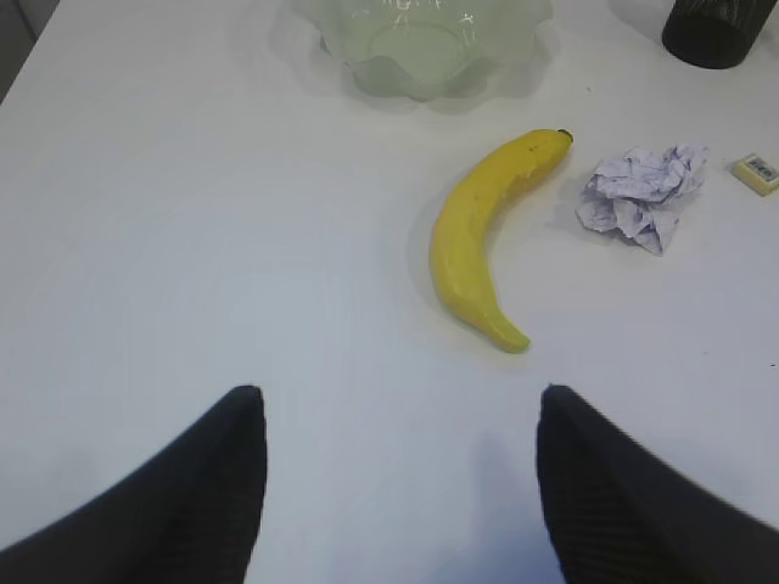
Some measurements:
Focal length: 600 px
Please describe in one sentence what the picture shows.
A yellow banana lies on a white surface beside a crumpled piece of white paper, with a pale green wavy-edged bowl, a dark object and a small yellowish item near the edges and two dark gripper fingers in the foreground.
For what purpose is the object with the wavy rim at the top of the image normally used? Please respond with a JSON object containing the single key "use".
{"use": "holding or serving food"}
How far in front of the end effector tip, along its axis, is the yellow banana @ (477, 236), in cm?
26.9 cm
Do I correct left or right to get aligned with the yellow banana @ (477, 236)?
Right
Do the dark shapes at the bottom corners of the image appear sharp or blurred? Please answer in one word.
Blurred
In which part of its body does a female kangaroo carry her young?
A female kangaroo carries her young in a pouch on her abdomen.
